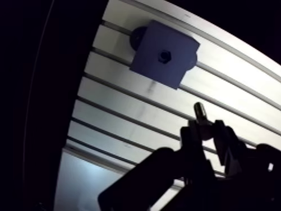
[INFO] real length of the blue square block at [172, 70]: 4.5 inches
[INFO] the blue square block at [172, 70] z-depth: 11.7 inches
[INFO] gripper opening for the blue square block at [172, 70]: 3.0 inches
